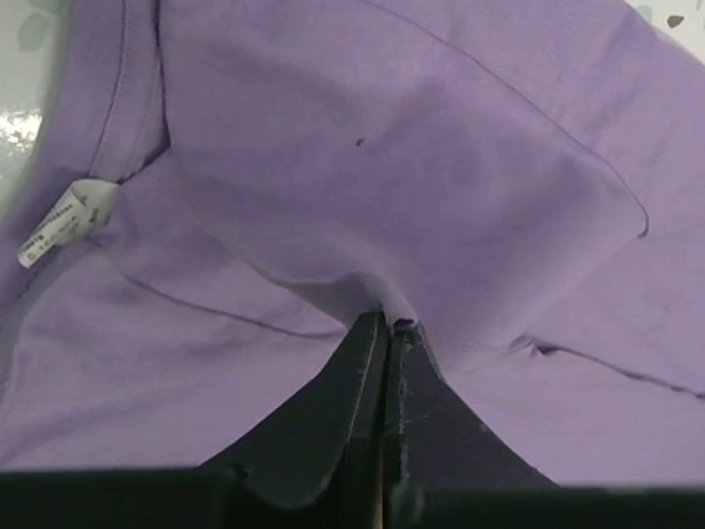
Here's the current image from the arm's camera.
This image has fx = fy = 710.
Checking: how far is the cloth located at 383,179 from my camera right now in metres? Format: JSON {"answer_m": 0.272}
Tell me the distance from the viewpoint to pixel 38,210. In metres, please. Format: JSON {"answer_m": 0.227}
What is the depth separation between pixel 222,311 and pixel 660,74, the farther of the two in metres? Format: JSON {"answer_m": 0.042}
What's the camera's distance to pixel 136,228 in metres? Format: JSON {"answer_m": 0.238}
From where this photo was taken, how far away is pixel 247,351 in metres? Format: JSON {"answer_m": 0.280}
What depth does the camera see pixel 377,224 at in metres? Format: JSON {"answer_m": 0.282}
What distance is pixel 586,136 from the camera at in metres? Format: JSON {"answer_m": 0.304}
